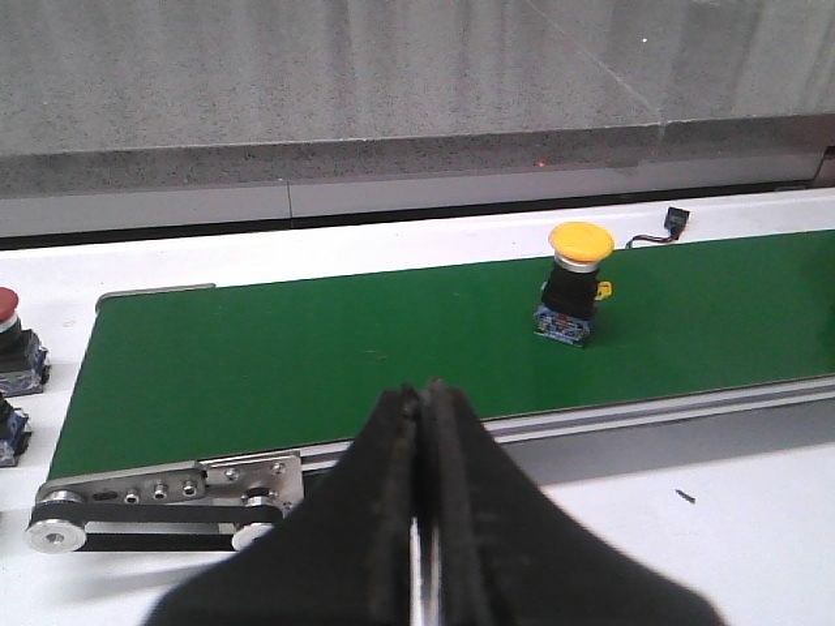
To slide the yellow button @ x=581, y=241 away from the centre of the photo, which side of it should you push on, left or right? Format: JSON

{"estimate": "left"}

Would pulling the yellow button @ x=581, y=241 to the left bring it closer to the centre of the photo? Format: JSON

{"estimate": "yes"}

